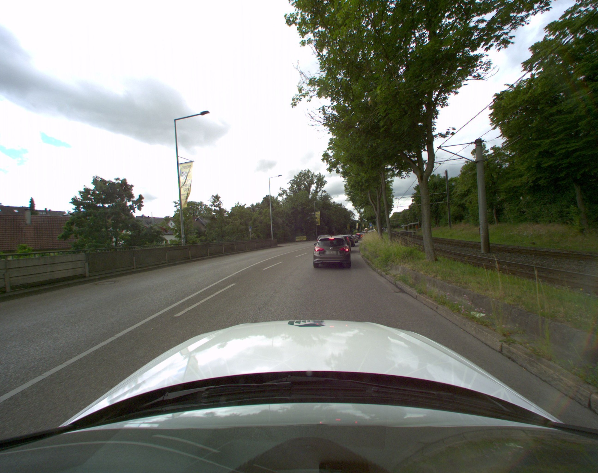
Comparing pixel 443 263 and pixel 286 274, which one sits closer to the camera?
pixel 443 263

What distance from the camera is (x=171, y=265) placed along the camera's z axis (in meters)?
12.3

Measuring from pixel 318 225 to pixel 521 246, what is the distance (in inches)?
2065

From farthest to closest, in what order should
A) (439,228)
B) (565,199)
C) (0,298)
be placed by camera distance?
(439,228)
(565,199)
(0,298)

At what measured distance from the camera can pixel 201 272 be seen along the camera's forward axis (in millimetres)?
9809

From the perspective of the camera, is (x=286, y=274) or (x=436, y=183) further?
(x=436, y=183)

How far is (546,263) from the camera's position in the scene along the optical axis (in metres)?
8.76

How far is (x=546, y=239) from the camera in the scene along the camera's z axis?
1606cm

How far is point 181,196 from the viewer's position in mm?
16864

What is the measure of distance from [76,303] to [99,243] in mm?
14170

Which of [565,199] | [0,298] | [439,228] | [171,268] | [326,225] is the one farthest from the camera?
[326,225]

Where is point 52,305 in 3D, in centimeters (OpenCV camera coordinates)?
(-611, 169, 544)

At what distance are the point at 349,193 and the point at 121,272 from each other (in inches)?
1013

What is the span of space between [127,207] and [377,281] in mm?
19915

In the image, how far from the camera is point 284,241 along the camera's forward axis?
4698cm

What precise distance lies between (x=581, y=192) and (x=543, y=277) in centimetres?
1548

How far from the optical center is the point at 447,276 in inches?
222

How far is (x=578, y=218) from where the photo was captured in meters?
15.2

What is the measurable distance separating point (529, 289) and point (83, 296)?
10.6 meters

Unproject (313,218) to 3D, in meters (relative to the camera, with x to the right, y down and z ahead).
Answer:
(2.57, -4.25, 57.21)

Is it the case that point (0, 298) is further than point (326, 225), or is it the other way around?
point (326, 225)

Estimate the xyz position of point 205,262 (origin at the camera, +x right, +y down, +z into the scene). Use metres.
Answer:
(-6.04, 1.66, 13.81)

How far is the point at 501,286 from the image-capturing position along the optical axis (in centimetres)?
448
